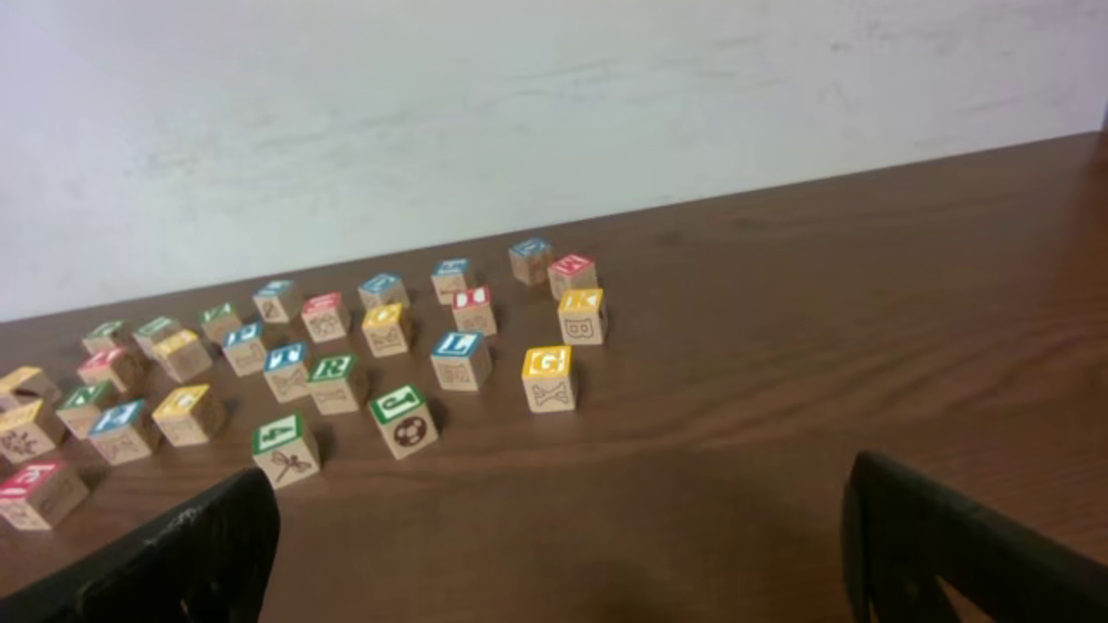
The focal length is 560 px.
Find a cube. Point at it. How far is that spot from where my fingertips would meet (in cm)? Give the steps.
Where the fingertips would meet: at (547, 515), depth ≈ 9.5 cm
Cube: at (402, 416), depth ≈ 34.1 cm
Forward = object depth - fingertip depth = 34.1 - 9.5 = 24.6 cm
Right of the fingertips ≈ -8.8 cm
Down from the fingertips ≈ 3.0 cm
Distance = √(forward² + right² + down²) = √(24.6² + (-8.8)² + 3.0²) = 26.3 cm
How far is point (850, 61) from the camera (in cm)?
53.9
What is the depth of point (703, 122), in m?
0.57
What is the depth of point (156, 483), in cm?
37.4
